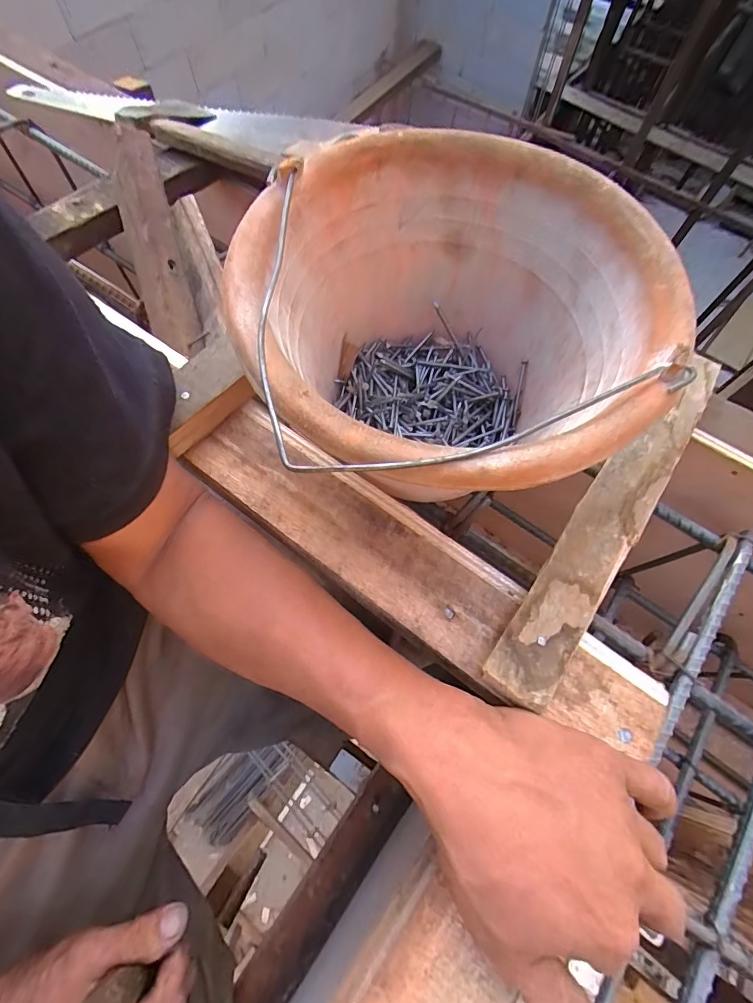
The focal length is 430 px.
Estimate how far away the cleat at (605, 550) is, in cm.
29.7
